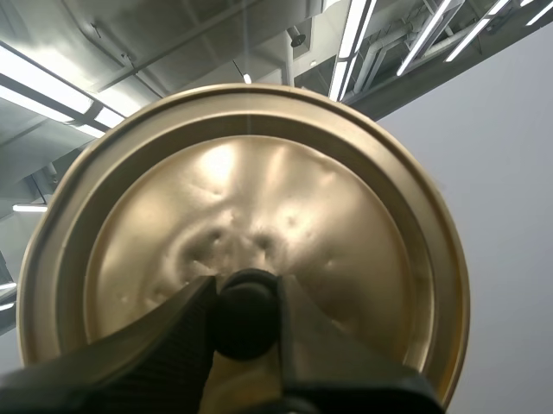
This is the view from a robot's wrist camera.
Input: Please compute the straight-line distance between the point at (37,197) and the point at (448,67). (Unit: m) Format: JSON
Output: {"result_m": 4.08}
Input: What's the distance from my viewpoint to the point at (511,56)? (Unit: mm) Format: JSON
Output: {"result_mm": 437}
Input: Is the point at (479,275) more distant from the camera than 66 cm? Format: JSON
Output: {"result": false}
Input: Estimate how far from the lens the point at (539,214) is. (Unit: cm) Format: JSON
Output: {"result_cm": 41}
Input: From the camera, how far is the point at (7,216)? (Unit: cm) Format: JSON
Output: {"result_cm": 277}
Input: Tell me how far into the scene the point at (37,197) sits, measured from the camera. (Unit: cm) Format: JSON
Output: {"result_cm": 278}
